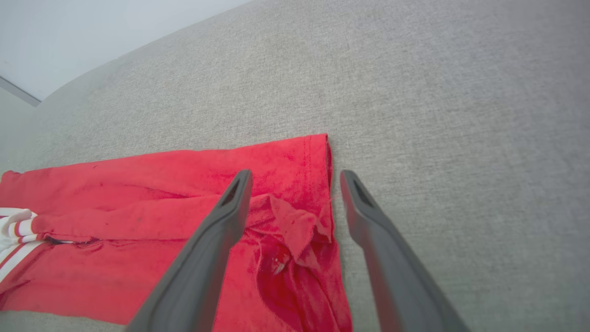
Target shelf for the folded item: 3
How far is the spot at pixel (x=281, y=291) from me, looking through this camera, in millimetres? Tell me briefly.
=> It's 127 millimetres away.
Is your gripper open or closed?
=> Open
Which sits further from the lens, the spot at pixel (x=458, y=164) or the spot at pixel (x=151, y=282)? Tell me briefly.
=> I think the spot at pixel (x=151, y=282).
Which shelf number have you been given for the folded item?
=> The folded item should go on shelf 3.
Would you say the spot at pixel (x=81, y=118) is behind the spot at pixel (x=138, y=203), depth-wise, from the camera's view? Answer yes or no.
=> yes
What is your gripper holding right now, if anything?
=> Nothing that can be seen
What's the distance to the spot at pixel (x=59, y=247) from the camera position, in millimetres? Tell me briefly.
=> Approximately 208 millimetres.
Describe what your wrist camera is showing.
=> Two dark gripper fingers reach over a rumpled red cloth on a grey, fabric-like surface, with some red-and-white striped fabric at the left edge.
